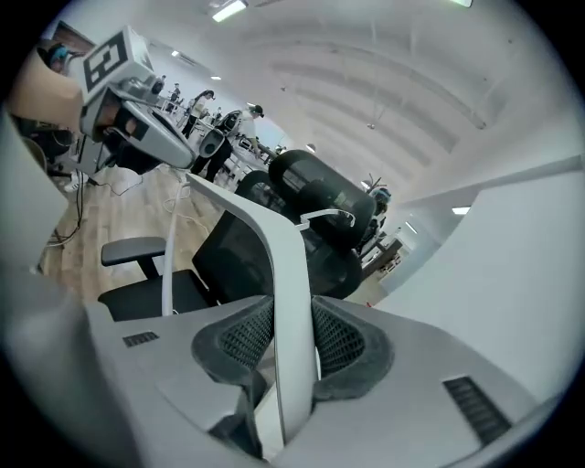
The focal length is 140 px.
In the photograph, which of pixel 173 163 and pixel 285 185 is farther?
pixel 285 185

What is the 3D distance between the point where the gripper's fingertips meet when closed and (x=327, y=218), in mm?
295

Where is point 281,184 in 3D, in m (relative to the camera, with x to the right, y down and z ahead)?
(-0.040, -0.146, 0.431)

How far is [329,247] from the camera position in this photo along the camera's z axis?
1.276 feet

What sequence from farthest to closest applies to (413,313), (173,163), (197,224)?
(197,224)
(413,313)
(173,163)

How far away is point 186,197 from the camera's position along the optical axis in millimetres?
1579

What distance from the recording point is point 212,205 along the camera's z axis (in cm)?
186.7

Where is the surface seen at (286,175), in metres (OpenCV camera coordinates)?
(-0.022, -0.172, 0.418)

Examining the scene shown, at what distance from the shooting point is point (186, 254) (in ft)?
3.51

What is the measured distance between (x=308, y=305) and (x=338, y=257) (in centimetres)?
30.4

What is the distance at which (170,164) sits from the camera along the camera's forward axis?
0.396 ft

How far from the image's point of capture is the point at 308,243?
40.9 cm

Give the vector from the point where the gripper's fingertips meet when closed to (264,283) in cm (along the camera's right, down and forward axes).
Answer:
(-8.9, 12.5, 33.0)

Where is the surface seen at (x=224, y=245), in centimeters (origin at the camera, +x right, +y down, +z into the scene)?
(-25.6, 5.8, 48.2)

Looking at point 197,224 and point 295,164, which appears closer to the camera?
point 295,164

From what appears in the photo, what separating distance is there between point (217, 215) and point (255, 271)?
1658 mm

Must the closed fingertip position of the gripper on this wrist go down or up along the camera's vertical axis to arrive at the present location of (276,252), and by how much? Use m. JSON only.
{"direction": "up", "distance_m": 0.035}

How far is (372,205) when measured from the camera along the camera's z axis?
328 mm

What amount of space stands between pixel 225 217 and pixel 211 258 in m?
0.17

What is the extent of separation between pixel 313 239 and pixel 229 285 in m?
0.35

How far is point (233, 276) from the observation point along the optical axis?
467 mm

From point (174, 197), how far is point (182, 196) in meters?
0.12

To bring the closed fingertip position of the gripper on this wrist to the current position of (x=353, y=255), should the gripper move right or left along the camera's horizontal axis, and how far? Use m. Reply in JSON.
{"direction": "right", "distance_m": 0.172}

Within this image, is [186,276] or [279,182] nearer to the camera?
[279,182]

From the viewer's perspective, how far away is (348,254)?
14.52 inches

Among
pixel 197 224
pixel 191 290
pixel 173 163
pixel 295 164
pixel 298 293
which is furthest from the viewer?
pixel 197 224

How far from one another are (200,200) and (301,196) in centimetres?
193.1
